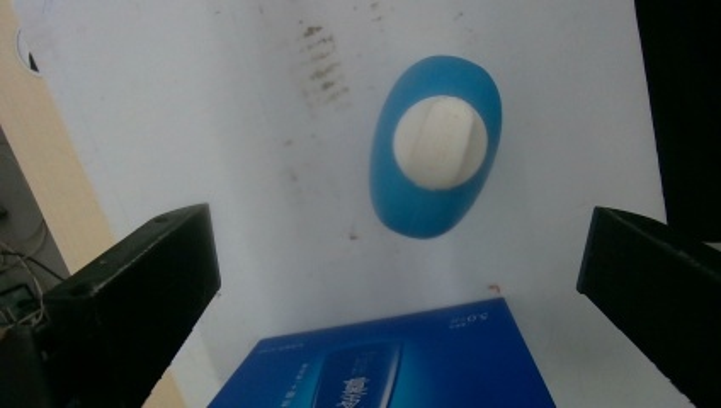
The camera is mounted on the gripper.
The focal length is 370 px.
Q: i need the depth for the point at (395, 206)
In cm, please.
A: around 15.8cm
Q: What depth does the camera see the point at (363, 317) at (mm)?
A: around 356mm
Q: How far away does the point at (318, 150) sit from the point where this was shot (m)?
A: around 0.327m
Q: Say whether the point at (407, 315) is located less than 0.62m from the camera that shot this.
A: yes
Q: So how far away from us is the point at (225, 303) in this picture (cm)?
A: around 37.5cm
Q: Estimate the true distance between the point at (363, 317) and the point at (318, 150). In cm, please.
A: around 16.4cm
